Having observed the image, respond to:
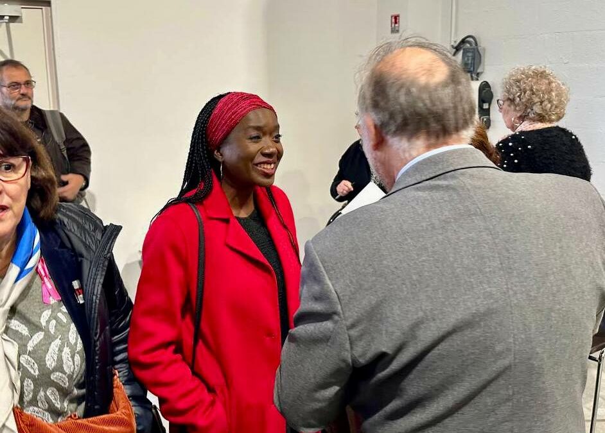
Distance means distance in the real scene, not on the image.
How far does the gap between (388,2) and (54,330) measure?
3496 mm

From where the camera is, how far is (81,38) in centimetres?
324

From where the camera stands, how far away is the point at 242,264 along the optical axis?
1452mm

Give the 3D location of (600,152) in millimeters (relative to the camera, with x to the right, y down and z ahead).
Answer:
(1680, -359, 3229)

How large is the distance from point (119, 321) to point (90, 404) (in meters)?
0.23

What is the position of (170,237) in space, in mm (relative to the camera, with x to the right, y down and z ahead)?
(-321, 50, 1390)

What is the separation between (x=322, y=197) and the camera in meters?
4.32

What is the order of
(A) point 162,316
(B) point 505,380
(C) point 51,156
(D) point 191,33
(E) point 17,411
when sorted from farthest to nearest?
1. (D) point 191,33
2. (C) point 51,156
3. (A) point 162,316
4. (E) point 17,411
5. (B) point 505,380

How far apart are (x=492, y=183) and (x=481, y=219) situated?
0.07m

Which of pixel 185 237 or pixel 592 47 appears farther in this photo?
pixel 592 47

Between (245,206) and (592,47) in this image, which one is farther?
(592,47)

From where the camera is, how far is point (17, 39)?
320 cm

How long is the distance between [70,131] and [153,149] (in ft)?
1.85

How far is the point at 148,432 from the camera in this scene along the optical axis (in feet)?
4.58

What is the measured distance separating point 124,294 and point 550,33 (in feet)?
9.74

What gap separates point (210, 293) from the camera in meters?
1.41

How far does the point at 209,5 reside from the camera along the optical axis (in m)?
3.64

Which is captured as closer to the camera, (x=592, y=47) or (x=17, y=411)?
(x=17, y=411)

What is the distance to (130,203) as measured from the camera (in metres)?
3.58

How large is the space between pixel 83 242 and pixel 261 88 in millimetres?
2792

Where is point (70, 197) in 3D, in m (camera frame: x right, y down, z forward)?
(-1.25, -0.10, 3.08)

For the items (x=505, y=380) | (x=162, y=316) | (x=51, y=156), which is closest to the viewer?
(x=505, y=380)

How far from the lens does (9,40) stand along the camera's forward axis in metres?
3.17
